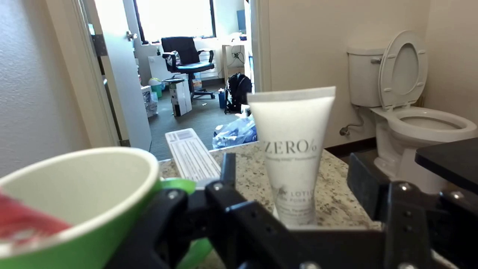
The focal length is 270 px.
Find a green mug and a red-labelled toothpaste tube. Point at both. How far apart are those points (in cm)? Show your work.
Green mug: pixel (92, 187), depth ~ 14.3 cm
Red-labelled toothpaste tube: pixel (27, 225), depth ~ 7.9 cm
Difference across the image ~ 1.6 cm
Depth difference = 14.3 - 7.9 = 6.4 cm
Distance = sqrt(difference across the image**2 + depth difference**2) = sqrt(1.6**2 + 6.4**2) = 6.6 cm
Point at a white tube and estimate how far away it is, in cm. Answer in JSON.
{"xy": [291, 112], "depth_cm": 14.0}
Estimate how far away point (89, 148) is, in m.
1.316
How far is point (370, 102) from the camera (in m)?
1.625
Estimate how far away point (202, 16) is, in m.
3.947
